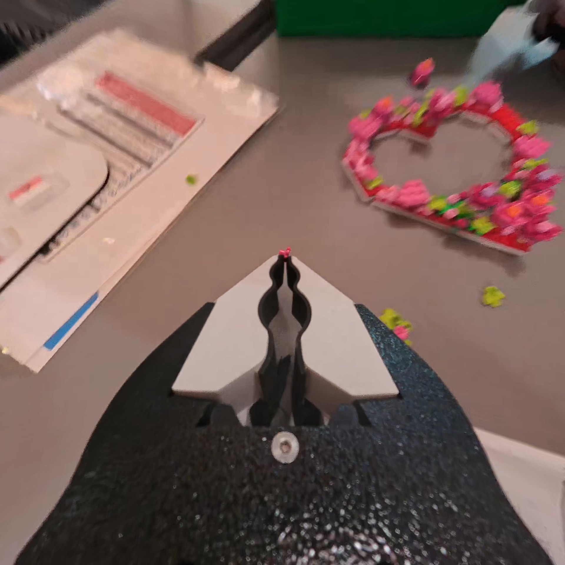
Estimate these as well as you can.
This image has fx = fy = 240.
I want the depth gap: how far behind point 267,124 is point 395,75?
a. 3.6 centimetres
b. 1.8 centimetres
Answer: a. 3.6 centimetres
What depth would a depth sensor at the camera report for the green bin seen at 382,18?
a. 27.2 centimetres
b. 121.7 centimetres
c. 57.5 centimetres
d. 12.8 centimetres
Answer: a. 27.2 centimetres
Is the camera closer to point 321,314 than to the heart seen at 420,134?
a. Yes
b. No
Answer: a. Yes
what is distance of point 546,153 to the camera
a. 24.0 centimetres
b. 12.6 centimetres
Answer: a. 24.0 centimetres
